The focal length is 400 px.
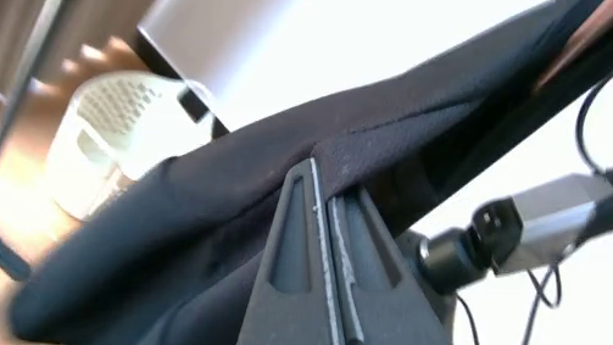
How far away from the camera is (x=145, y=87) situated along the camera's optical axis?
1.200m

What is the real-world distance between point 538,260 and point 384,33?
1.057m

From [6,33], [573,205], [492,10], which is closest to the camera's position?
[573,205]

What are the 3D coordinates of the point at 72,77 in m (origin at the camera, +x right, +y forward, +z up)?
(-0.838, 1.385, 0.341)

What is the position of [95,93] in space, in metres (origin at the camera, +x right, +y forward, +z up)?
(-0.588, 1.081, 0.221)

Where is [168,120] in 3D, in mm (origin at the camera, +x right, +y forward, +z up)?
(-449, 1272, 170)

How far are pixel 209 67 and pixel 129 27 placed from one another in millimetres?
330

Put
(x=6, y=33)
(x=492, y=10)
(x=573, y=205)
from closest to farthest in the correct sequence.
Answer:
(x=573, y=205)
(x=6, y=33)
(x=492, y=10)

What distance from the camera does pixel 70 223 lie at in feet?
3.634

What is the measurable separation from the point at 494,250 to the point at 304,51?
1.145m

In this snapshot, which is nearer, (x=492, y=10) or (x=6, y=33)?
(x=6, y=33)

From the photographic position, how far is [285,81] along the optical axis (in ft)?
5.123

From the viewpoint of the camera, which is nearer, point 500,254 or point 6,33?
point 500,254

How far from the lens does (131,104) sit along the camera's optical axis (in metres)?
1.216

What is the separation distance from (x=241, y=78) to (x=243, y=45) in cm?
12.8

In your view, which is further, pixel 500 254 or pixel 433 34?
pixel 433 34

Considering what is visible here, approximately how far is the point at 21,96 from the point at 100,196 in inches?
16.43

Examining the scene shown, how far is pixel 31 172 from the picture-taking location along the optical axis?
3.631 feet

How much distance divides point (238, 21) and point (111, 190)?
33.44 inches

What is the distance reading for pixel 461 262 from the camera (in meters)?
0.551

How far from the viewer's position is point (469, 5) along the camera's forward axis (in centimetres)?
128.4

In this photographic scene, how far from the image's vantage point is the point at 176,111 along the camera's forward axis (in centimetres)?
126.0

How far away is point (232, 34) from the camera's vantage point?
1.545 m
